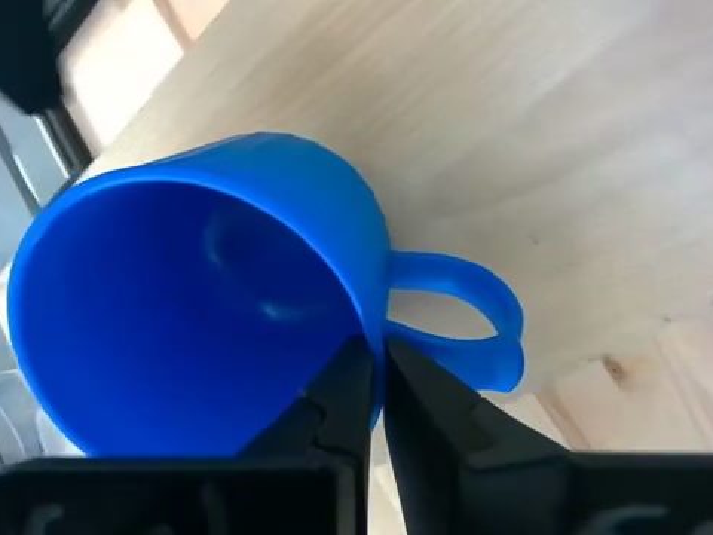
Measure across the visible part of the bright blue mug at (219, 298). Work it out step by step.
Physical size ≈ 11.2 cm
Opposite edges: (14, 345), (421, 252)
Apparent size = √((421 - 14)² + (345 - 252)²) = 417 px
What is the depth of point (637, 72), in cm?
14.4
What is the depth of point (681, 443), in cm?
26.6
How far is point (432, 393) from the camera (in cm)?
7.5
